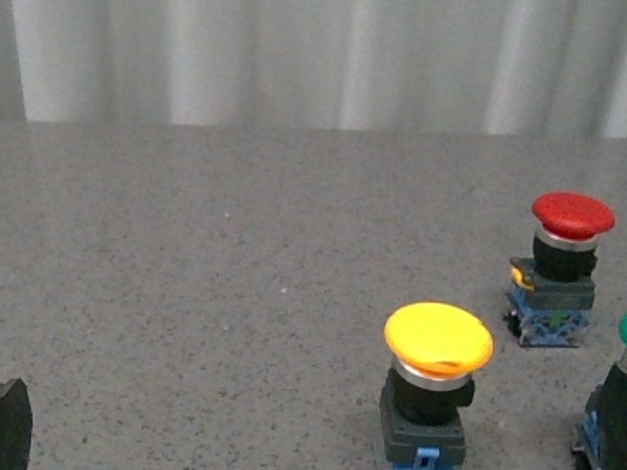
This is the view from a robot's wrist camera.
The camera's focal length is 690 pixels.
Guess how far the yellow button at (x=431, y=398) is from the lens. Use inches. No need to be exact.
Its depth is about 10 in.
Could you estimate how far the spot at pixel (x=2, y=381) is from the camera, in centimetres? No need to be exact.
Looks like 32 cm.
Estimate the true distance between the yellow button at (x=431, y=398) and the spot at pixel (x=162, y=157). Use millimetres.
The distance is about 402 mm.
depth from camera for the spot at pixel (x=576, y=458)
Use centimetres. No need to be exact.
31 cm or so.
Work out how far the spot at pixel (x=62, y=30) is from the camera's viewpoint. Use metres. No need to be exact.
Roughly 0.62 m from the viewpoint.
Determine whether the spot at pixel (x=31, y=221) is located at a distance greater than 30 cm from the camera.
yes
